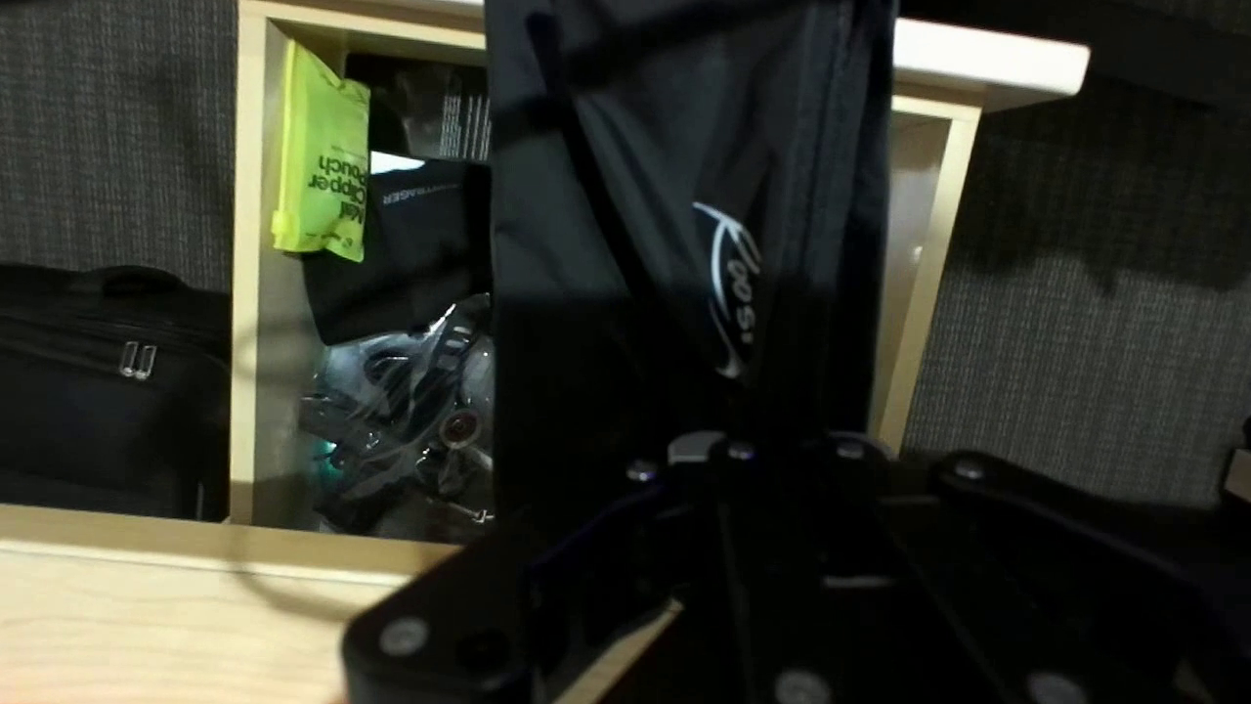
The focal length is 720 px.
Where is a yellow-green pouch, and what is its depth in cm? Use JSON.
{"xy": [326, 161], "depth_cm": 35.7}
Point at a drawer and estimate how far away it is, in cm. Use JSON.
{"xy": [243, 390], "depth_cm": 34.9}
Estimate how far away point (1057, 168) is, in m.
0.940
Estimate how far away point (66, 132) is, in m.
0.925
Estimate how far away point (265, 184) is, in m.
0.331
